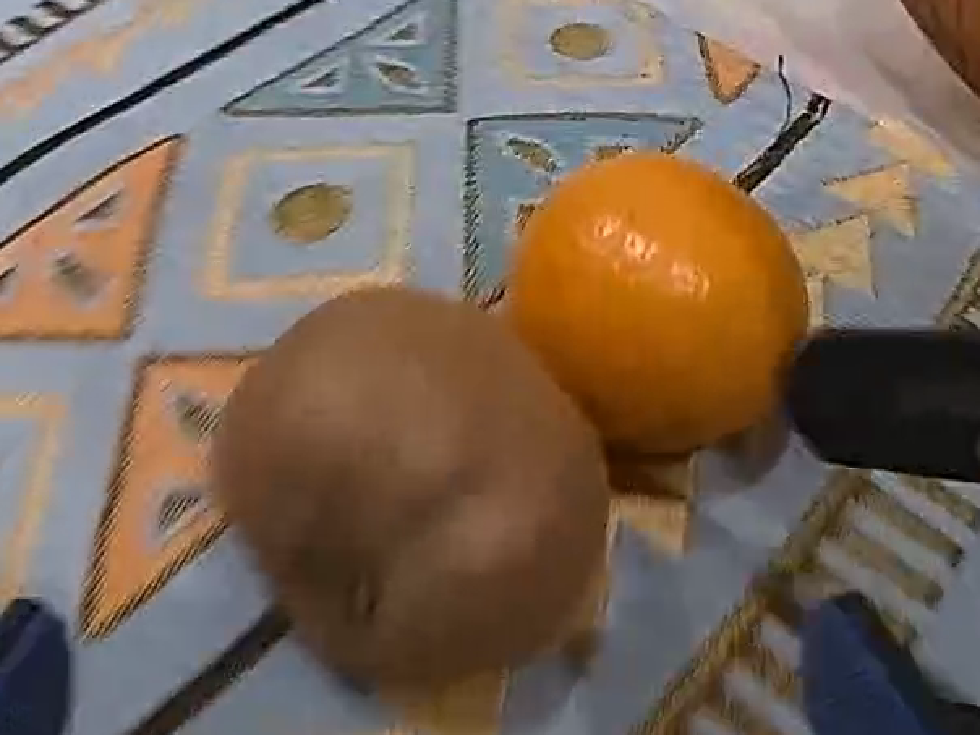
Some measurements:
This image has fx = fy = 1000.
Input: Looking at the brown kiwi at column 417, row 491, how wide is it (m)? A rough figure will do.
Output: ~0.05 meters
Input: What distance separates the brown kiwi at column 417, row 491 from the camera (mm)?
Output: ~130 millimeters
